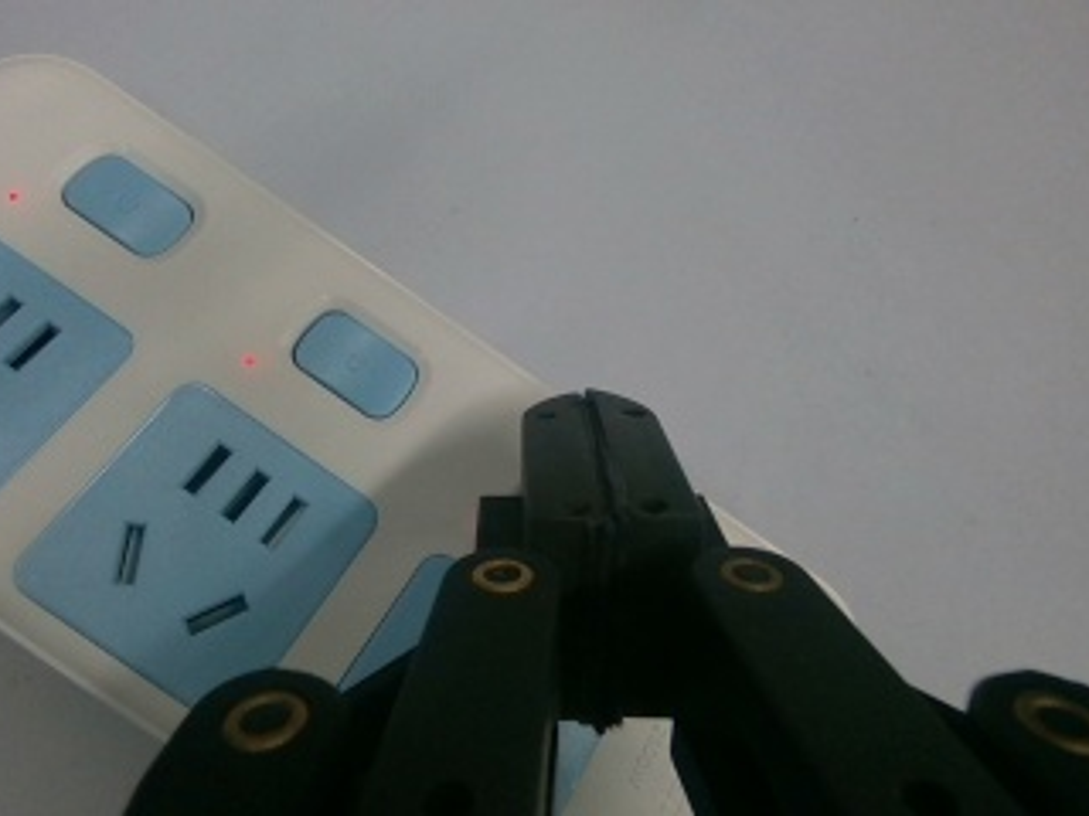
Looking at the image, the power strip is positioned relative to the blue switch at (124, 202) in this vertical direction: down.
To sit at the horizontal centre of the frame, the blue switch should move right.
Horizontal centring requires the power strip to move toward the right.
